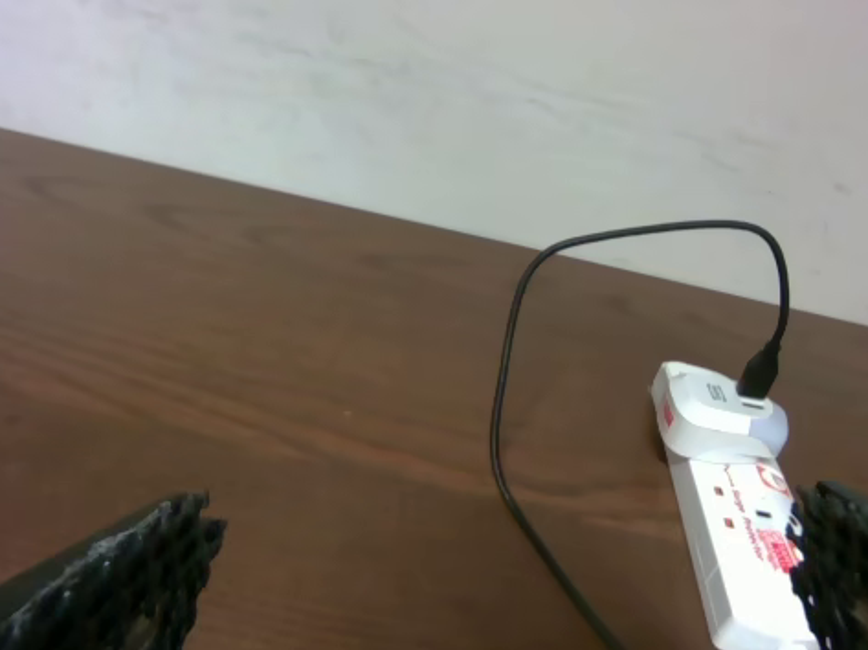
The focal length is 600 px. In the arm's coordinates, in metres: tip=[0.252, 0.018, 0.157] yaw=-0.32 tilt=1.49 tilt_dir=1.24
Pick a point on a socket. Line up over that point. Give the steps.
Socket: pixel (744, 549)
Spot straight below the gripper: below the picture
Offset right in the picture ≈ 0.153 m
Offset up in the picture ≈ 0.139 m
Picture right, in the arm's axes = (cos(yaw), sin(yaw)) = (cos(-0.32), sin(-0.32)) = (0.949, -0.315)
Picture up, in the arm's axes = (-sin(yaw), cos(yaw)) = (0.315, 0.949)
Move = offset right × picture right + offset up × picture up = 0.153 × (0.949, -0.315) + 0.139 × (0.315, 0.949) = (0.189, 0.084) m
Goal = tip + move = (0.252, 0.018) + (0.189, 0.084) = (0.441, 0.102) m
Length of the move = √(0.189² + 0.084²) = 0.207 m
Lined up before the move (within 0.02 m)? 0.207 ≥ 0.02, so no
